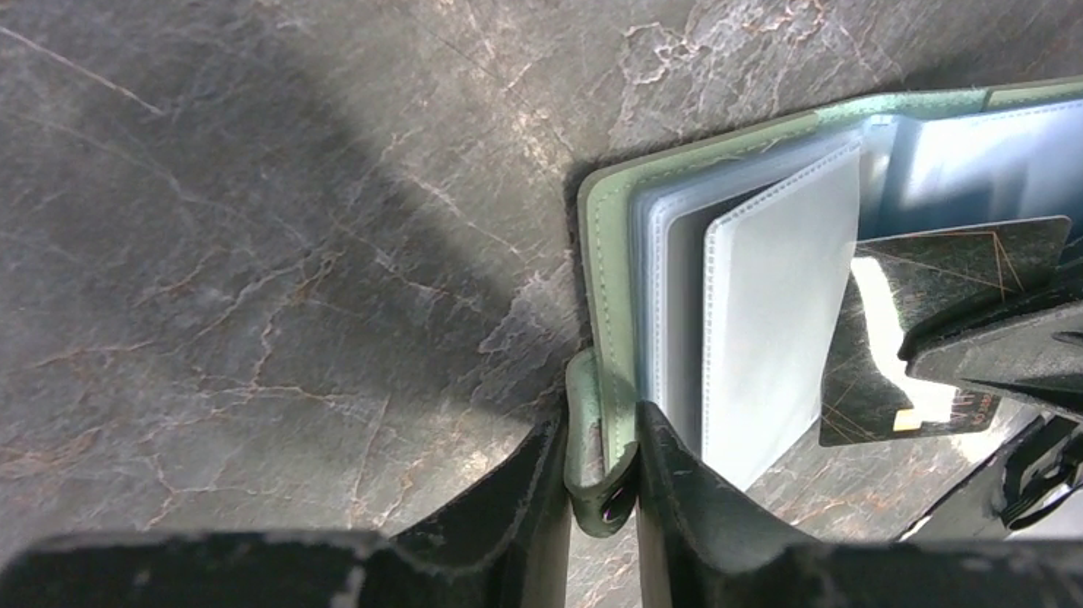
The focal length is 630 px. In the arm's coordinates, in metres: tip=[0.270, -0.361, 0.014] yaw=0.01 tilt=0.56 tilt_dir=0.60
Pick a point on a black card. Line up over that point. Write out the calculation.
Black card: pixel (937, 274)
Going straight down, the gripper lands at: (600, 411)
Error right in the image ≈ 0.089 m
Error up in the image ≈ 0.021 m
Image right, in the arm's axes = (cos(yaw), sin(yaw)) = (cos(0.01), sin(0.01)) = (1.000, 0.010)
Image up, in the arm's axes = (-sin(yaw), cos(yaw)) = (-0.010, 1.000)
Move = error right × image right + error up × image up = 0.089 × (1.000, 0.010) + 0.021 × (-0.010, 1.000) = (0.089, 0.022) m
Goal = tip + move = (0.270, -0.361) + (0.089, 0.022) = (0.359, -0.339) m
Length of the move = √(0.089² + 0.022²) = 0.092 m
Already lined up (within 0.02 m)? 0.092 ≥ 0.02, so no
